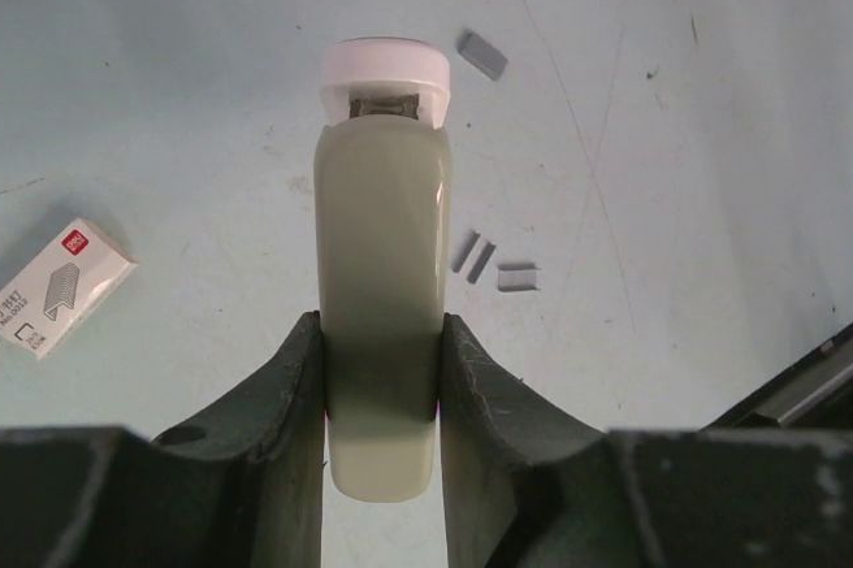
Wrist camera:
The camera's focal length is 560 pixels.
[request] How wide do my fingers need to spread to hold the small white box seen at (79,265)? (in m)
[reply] Looks like 0.031 m.
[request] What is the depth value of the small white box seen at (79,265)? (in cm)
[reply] I'd say 22.8 cm.
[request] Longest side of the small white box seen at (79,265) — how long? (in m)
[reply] Best guess, 0.056 m.
